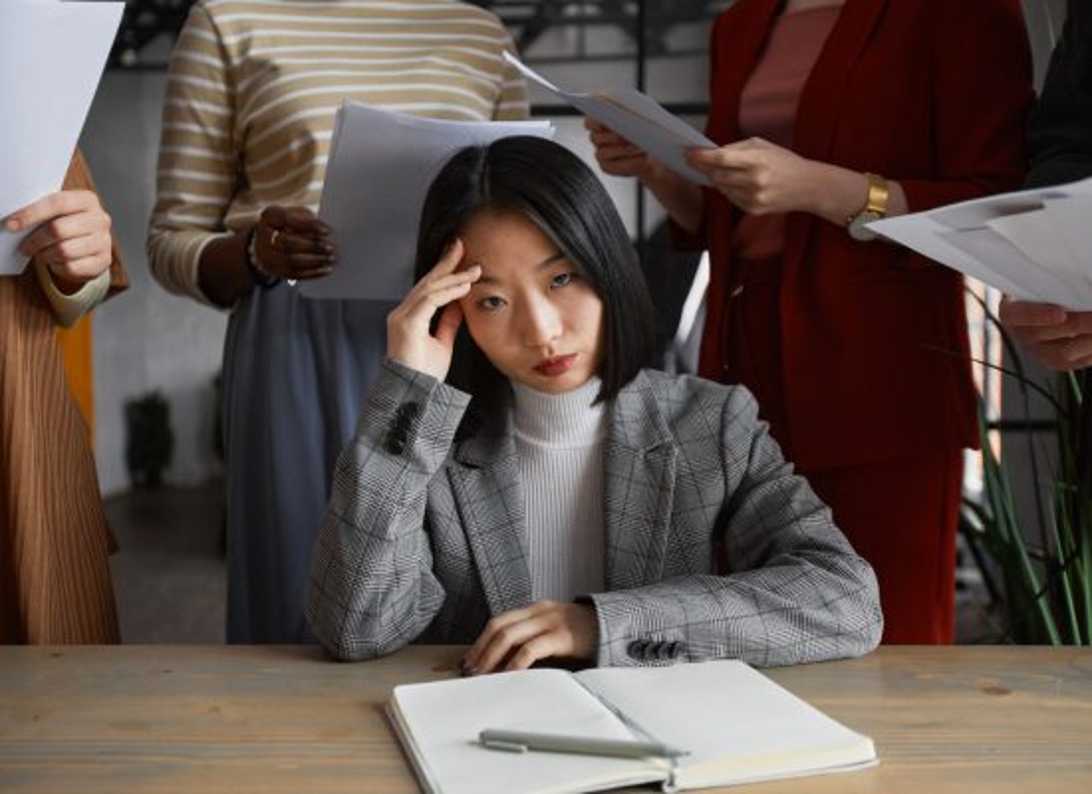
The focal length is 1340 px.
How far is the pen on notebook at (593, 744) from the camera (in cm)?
93.5
